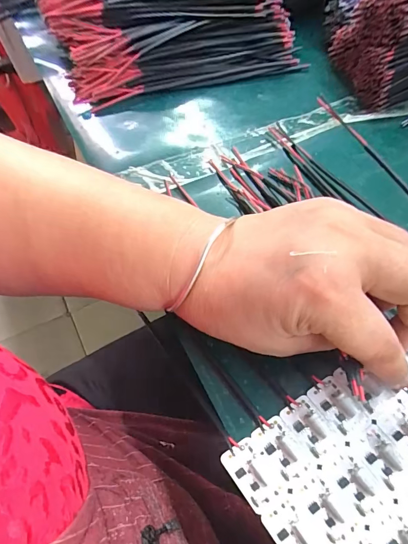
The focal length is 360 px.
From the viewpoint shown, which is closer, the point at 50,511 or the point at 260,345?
the point at 50,511

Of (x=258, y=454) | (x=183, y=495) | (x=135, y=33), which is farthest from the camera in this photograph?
(x=135, y=33)

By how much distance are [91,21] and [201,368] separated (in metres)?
0.35

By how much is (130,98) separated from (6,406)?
31.1 centimetres

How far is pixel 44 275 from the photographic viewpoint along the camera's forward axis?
22.3 cm

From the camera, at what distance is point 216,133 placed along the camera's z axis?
34.5cm

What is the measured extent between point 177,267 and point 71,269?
0.06 m

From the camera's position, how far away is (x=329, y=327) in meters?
0.15

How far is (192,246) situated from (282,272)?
57 millimetres

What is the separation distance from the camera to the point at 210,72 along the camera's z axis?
0.39 metres

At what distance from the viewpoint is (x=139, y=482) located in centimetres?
22.3

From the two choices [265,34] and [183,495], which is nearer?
[183,495]

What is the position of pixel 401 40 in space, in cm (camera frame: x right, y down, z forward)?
(15.8, -17.6, 31.1)

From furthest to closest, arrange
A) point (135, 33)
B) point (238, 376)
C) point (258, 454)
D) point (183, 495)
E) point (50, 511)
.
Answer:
point (135, 33)
point (183, 495)
point (238, 376)
point (258, 454)
point (50, 511)

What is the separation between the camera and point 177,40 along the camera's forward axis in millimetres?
387

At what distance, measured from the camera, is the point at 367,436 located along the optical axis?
170 mm

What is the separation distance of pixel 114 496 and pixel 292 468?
0.11 meters

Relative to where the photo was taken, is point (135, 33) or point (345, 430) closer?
point (345, 430)

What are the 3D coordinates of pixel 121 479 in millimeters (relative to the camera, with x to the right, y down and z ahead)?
(-53, 135, 216)

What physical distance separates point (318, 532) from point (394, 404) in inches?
3.17

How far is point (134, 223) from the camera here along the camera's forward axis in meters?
0.20

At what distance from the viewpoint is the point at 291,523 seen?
15.0cm

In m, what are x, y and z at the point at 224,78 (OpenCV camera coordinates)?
(0.024, -0.174, 0.387)
